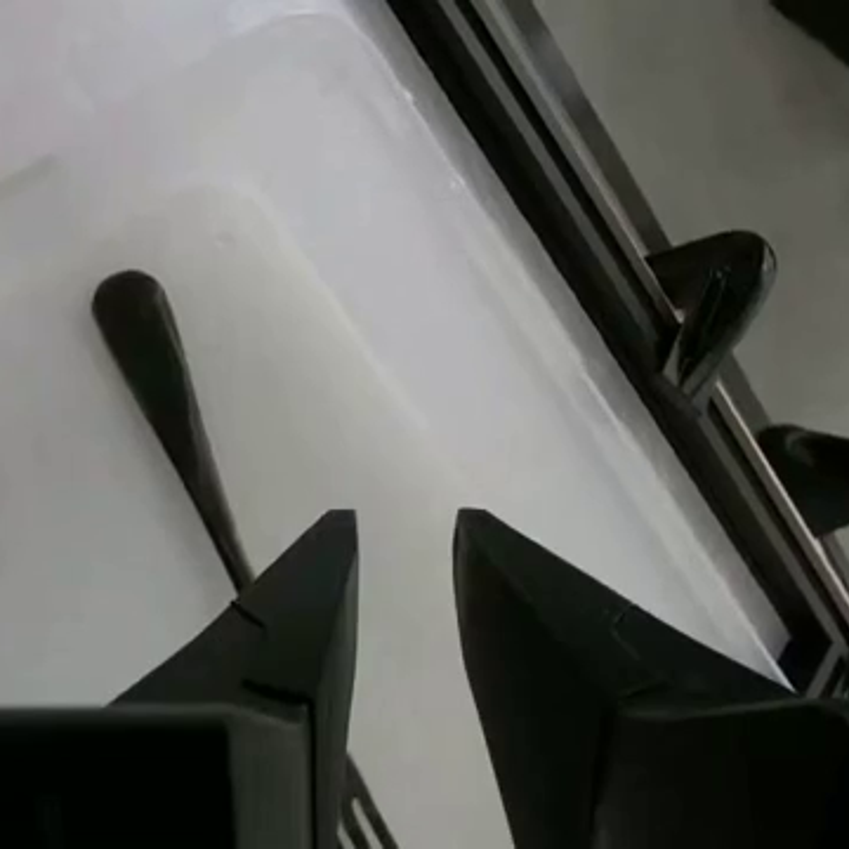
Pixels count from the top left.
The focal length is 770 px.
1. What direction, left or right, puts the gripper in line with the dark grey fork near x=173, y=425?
Left, no doubt.
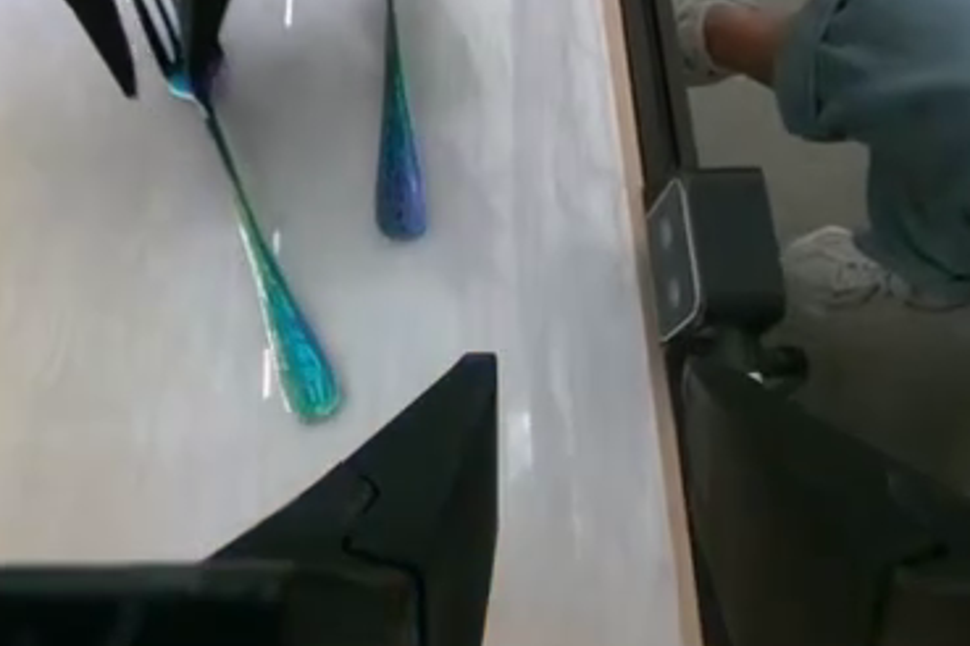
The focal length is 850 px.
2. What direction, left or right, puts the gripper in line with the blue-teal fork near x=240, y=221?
Left, no doubt.
